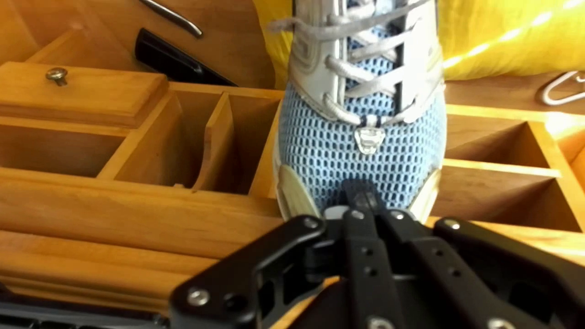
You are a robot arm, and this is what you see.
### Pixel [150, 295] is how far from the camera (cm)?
19.5

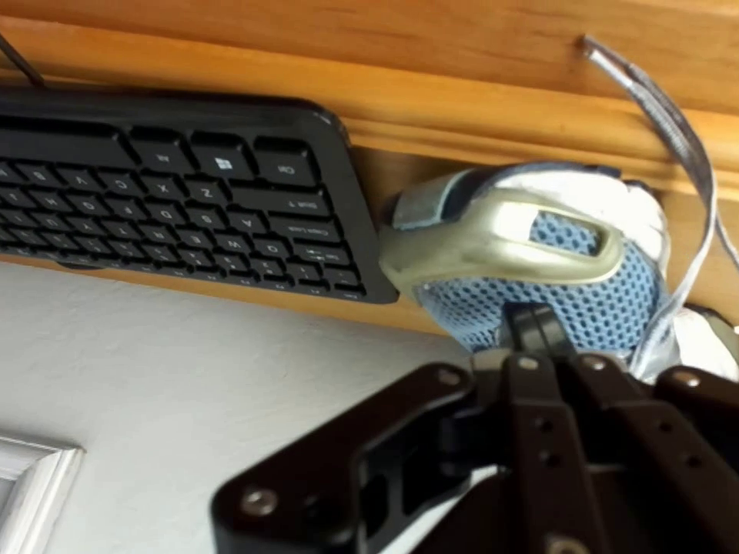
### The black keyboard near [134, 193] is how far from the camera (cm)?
24.4

